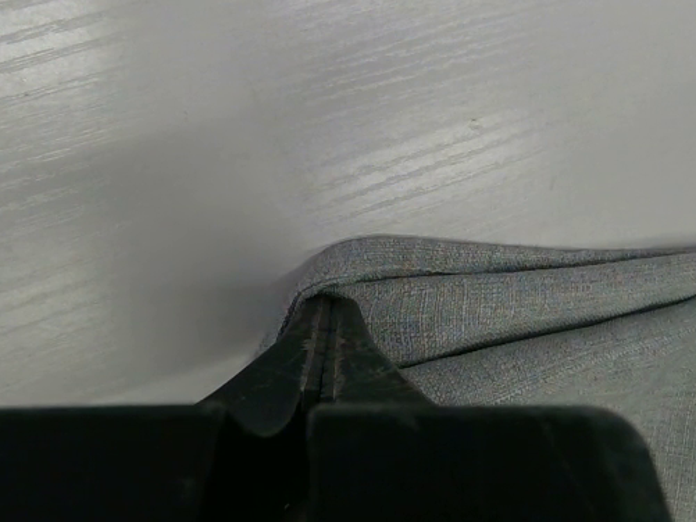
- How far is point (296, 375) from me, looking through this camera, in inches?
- Approx. 3.6 in.
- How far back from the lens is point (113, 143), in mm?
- Approx. 116 mm.
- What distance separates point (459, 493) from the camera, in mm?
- Approx. 31 mm.
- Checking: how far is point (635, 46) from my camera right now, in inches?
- Approx. 5.6 in.
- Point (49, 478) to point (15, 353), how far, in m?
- Approx. 0.117 m.
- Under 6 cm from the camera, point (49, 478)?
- Yes.
